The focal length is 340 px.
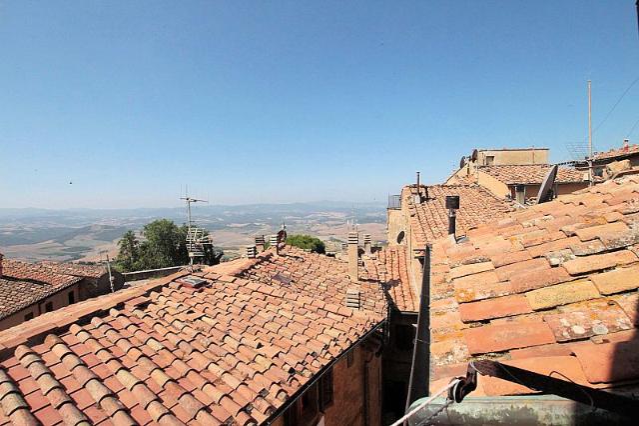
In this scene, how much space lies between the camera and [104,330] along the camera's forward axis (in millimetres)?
6387

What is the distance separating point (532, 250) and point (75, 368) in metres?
6.49

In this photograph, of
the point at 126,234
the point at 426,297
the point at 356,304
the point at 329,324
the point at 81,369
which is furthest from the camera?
the point at 126,234

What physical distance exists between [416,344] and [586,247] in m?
1.83

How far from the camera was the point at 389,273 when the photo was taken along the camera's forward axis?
18.1m

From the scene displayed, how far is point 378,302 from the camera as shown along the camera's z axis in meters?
12.1

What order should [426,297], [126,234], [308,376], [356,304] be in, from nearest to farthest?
[426,297] < [308,376] < [356,304] < [126,234]

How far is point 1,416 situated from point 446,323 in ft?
17.5

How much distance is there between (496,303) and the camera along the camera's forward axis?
2.83 meters

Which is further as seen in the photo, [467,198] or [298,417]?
[467,198]

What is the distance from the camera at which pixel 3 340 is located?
217 inches

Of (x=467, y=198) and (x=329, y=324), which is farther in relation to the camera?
(x=467, y=198)

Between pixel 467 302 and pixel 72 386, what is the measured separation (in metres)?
5.45

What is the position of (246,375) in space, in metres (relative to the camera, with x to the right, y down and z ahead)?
(-1.27, 2.80, 5.84)

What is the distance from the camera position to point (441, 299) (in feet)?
12.1

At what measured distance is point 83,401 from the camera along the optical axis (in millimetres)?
4598

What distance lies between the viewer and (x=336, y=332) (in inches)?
318

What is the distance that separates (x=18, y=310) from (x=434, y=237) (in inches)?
862

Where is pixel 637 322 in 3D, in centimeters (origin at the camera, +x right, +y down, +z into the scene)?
(196, 67, 208)

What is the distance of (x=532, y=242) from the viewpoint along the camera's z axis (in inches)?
151

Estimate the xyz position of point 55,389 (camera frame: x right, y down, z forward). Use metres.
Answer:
(-3.62, 2.42, 4.63)

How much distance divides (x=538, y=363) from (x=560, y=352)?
24cm

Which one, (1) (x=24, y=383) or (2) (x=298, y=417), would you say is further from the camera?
(2) (x=298, y=417)
